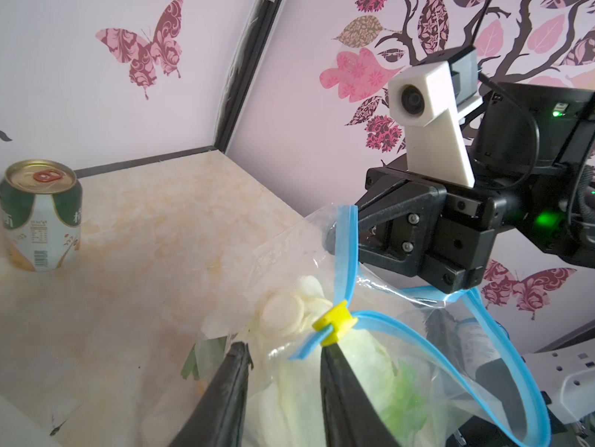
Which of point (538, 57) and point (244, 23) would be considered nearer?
point (538, 57)

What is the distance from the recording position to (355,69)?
0.59 metres

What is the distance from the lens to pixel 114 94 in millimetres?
429

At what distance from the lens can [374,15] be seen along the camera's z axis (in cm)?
54.3

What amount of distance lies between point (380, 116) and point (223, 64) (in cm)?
42.2

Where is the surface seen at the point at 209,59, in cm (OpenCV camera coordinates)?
(-21.6, -37.4, 57.6)

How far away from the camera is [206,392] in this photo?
0.223ft

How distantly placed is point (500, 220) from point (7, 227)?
0.43 metres

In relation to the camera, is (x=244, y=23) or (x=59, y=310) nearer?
(x=59, y=310)

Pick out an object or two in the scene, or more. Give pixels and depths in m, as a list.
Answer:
- yellow slider (334, 323): 0.090 m

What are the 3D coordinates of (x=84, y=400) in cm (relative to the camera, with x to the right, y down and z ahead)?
(-20.6, 15.8, 23.4)

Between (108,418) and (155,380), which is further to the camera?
(155,380)

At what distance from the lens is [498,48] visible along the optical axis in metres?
0.50

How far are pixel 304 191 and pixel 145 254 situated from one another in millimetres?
468

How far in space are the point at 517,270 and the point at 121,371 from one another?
804mm

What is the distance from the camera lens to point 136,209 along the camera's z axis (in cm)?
42.0

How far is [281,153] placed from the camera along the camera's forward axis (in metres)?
0.73

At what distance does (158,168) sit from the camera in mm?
524
